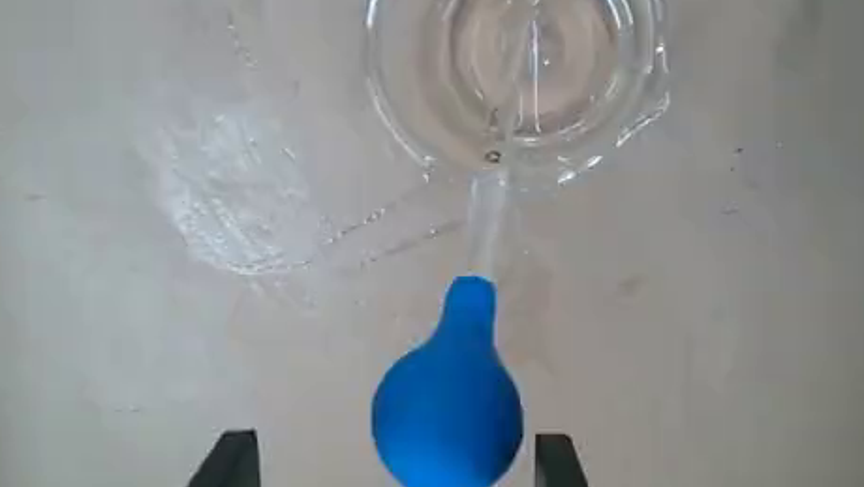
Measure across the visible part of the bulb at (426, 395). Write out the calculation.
Real span: about 3.1 cm
Edges: (372, 408), (509, 377)
Span in pixels = sqrt((509 - 372)^2 + (408 - 377)^2) = 140 px
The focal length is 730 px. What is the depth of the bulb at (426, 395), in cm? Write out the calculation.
Depth = focal length * real span / span in pixels = 730 * 3.1 / 140 = 16.2 cm
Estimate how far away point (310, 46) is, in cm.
35.3
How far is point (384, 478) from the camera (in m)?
0.392
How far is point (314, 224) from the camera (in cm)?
37.1
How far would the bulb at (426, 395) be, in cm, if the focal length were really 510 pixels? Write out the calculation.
Depth = focal length * real span / span in pixels = 510 * 3.1 / 140 = 11.3 cm
